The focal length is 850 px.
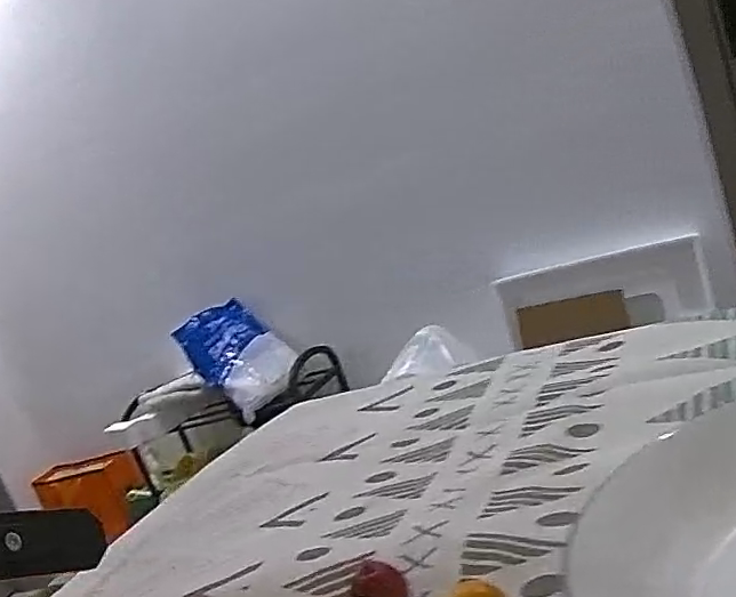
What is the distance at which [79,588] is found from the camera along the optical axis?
1.717 feet

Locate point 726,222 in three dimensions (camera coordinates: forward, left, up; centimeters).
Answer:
(169.9, -74.8, 17.7)

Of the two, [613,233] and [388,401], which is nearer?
[388,401]

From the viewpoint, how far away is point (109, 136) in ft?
7.721

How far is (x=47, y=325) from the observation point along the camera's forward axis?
2.682 metres

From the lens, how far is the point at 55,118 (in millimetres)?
2429

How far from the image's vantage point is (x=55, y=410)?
9.128 feet

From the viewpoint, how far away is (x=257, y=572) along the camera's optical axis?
16.82 inches

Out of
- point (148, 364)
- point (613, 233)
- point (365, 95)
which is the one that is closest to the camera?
point (613, 233)

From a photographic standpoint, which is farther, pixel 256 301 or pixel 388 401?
pixel 256 301

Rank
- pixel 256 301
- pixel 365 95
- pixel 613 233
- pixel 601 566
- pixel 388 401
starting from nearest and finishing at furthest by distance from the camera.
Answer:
pixel 601 566 < pixel 388 401 < pixel 613 233 < pixel 365 95 < pixel 256 301

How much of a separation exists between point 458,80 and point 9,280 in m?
1.678

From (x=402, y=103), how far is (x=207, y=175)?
1.938 ft

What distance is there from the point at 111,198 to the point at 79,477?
2.860 feet

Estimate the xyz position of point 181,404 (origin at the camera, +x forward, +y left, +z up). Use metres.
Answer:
(2.261, 0.511, -0.268)

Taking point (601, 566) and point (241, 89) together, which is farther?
point (241, 89)

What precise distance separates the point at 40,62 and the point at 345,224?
114.9cm

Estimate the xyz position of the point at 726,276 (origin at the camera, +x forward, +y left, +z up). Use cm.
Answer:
(172.7, -76.4, 5.9)

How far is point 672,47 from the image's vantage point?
1653mm

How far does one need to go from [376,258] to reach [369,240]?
48mm

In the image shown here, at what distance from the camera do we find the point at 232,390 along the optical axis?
6.861 ft

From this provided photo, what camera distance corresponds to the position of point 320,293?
7.185 feet

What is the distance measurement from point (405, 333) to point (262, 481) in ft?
5.026
